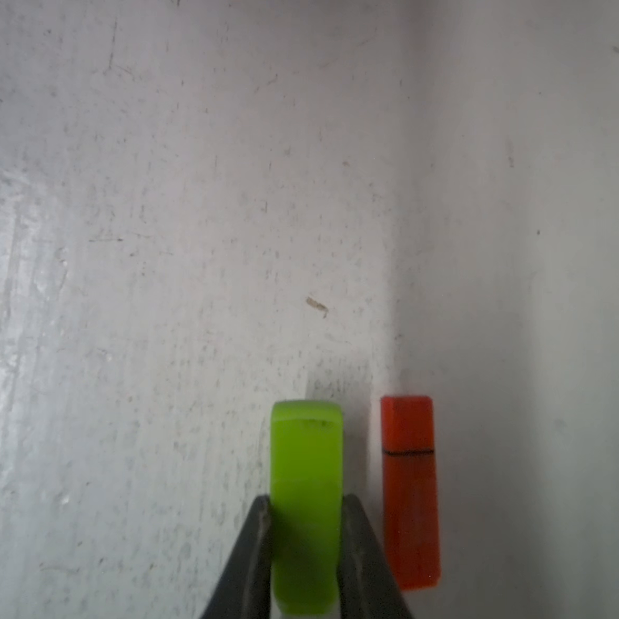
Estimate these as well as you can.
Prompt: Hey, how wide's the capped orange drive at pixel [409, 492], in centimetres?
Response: ~1.8 cm

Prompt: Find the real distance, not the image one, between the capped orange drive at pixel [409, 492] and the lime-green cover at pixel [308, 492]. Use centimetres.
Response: ~4.3 cm

